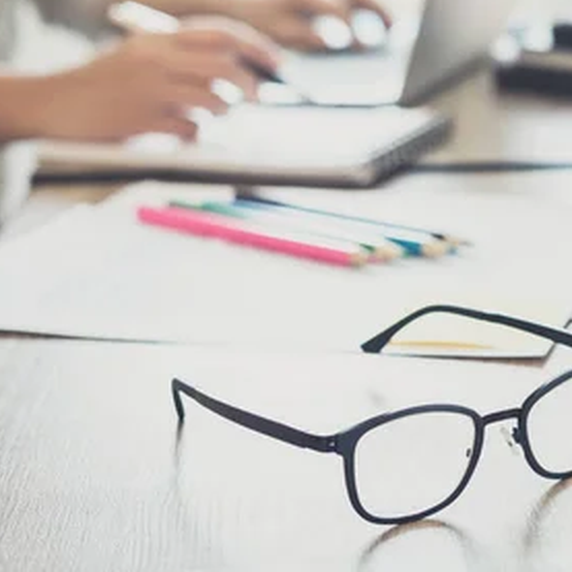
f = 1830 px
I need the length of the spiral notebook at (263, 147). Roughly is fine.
About 8 inches.

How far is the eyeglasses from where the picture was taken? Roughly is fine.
Depth: 26 inches.

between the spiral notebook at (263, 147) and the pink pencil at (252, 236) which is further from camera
The spiral notebook is further away.

